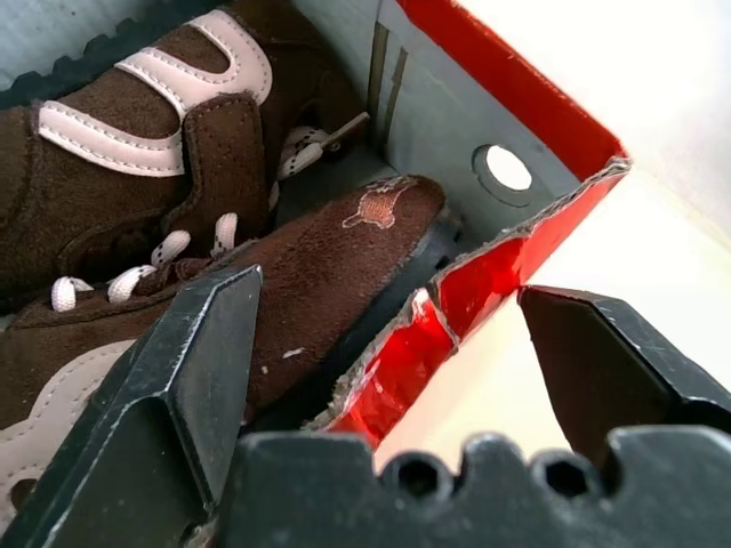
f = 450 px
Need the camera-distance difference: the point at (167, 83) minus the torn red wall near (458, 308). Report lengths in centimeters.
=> 3.6 centimeters.
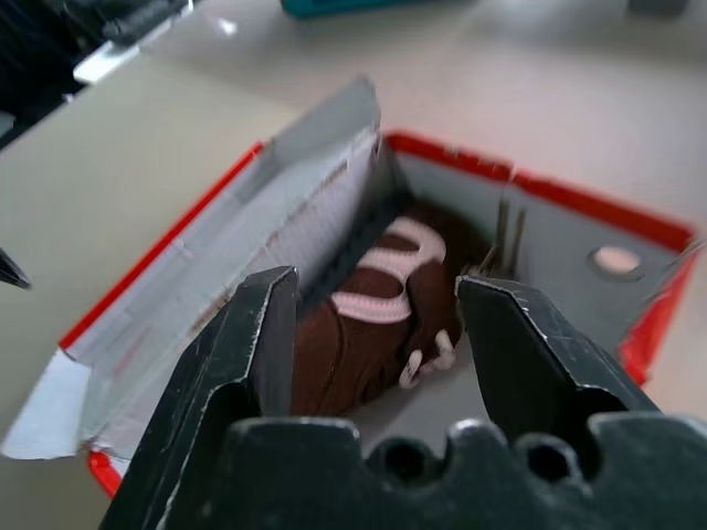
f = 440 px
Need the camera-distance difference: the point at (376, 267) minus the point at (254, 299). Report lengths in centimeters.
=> 12.7 centimeters.
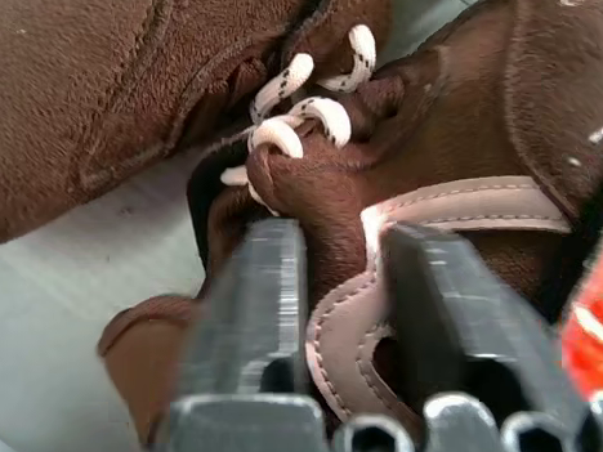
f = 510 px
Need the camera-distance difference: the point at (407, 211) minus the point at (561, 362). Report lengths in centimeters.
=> 4.0 centimeters.
